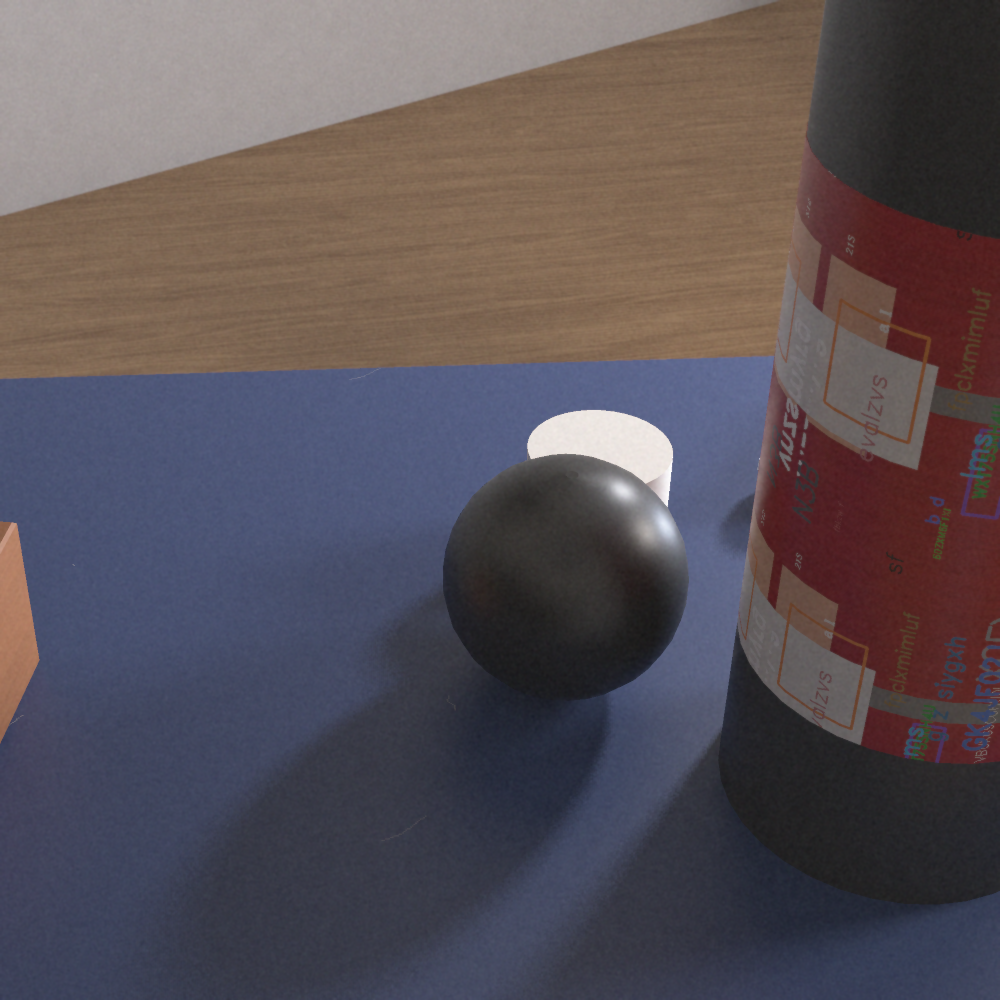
- depth of pixel 815,654: 32.7 centimetres.
- pixel 138,294 depth from viewpoint: 351.6 centimetres.
- pixel 753,423 observed depth: 50.2 centimetres.
- deeper object, pixel 496,210 vs the ball @ 565,577: Pixel 496,210.
- depth of pixel 450,955: 33.5 centimetres.
- larger camera distance pixel 901,782 or pixel 231,722: Pixel 231,722.
